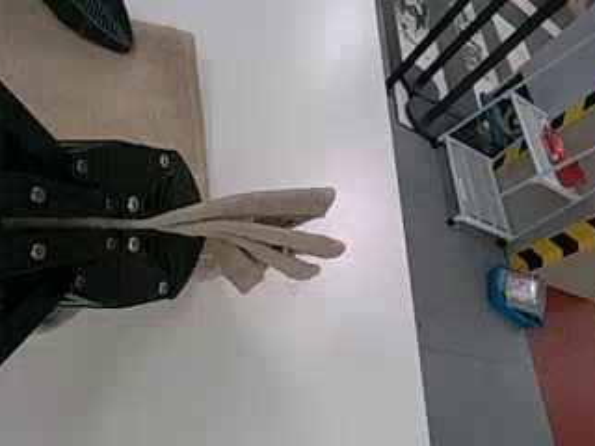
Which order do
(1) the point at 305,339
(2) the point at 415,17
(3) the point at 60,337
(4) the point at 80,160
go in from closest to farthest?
(4) the point at 80,160 → (3) the point at 60,337 → (1) the point at 305,339 → (2) the point at 415,17

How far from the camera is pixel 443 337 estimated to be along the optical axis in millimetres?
1617

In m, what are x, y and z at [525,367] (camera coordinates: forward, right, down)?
(1.776, 1.062, 0.674)

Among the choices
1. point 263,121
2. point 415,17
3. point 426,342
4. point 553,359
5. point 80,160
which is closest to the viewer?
point 80,160

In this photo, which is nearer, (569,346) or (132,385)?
(132,385)

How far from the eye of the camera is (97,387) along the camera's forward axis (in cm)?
27.0

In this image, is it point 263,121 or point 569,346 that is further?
point 569,346

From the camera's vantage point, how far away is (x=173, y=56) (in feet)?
1.300

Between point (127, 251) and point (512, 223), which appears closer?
point (127, 251)

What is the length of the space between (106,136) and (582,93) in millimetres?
2310

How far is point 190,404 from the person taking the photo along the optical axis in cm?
29.0

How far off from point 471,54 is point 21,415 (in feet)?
11.930

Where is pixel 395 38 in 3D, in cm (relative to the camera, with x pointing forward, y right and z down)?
(263.6, 65.6, -124.0)

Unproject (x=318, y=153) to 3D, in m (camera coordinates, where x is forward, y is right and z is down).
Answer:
(0.475, 0.026, -0.082)

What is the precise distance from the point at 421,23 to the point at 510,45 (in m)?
1.315

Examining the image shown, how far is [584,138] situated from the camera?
1834mm

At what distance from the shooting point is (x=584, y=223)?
1.712 metres

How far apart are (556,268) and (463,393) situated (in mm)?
905

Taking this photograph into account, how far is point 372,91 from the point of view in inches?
23.19

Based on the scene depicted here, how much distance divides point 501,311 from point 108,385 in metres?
1.934

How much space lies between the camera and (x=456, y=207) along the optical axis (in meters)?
2.025

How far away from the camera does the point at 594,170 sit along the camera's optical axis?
173.1 cm

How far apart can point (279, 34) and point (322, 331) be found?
0.398 m
